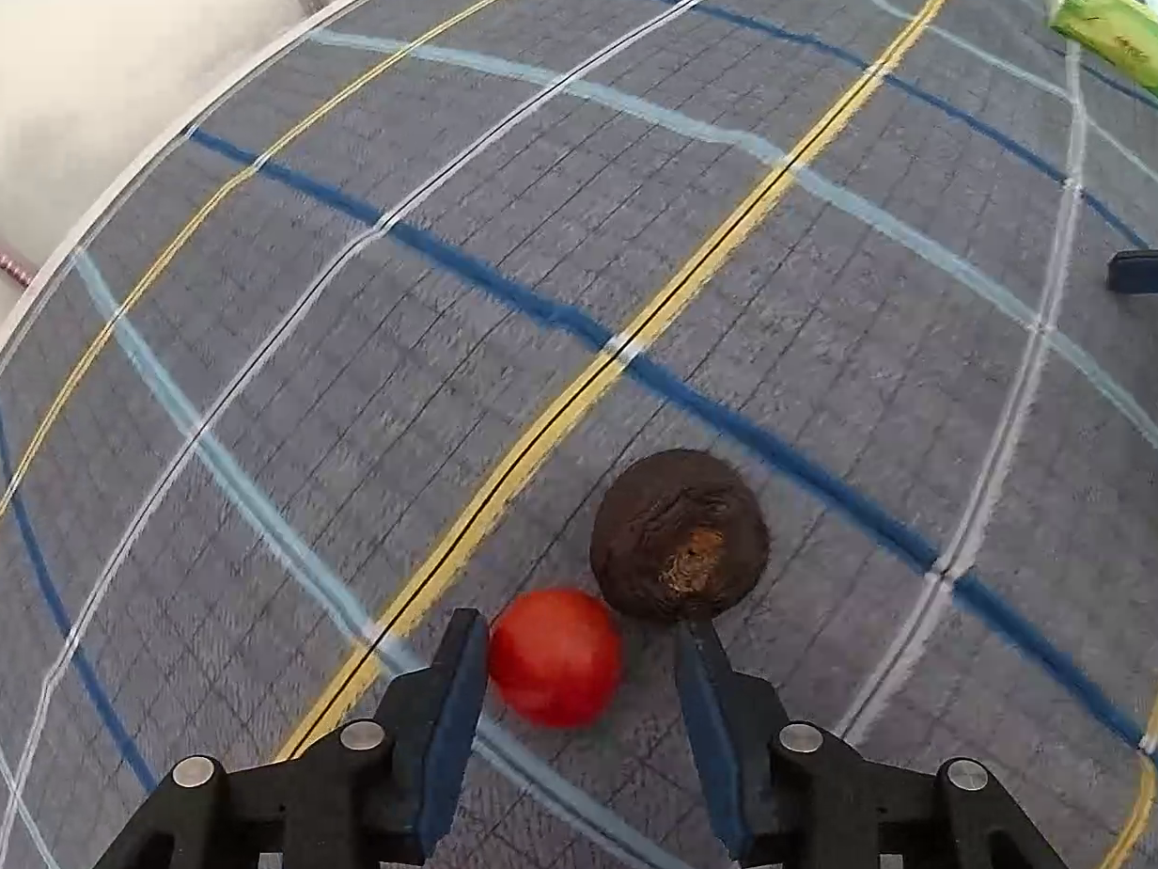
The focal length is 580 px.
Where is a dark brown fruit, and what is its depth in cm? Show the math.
Position in the image: (680, 533)
Edges: (590, 567), (762, 509)
Size in the image = √((762 − 590)² + (567 − 509)²) = 182 px
True size ≈ 4.0 cm
Depth = focal length × true size / size in the image = 580 × 4.0 / 182 = 12.7 cm
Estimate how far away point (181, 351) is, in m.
0.188
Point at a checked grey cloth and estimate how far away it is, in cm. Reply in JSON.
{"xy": [483, 263], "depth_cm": 17.9}
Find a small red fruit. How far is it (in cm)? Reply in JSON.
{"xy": [555, 655], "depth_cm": 11.2}
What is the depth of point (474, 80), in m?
0.219
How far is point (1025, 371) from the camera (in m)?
0.146
